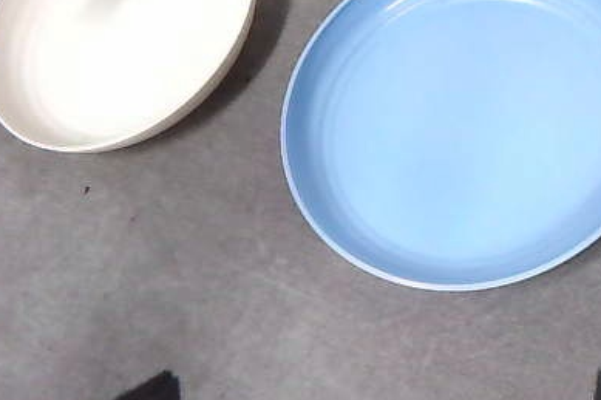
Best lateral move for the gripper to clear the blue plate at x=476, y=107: left.
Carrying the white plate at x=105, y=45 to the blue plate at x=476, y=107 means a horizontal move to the right in the frame.
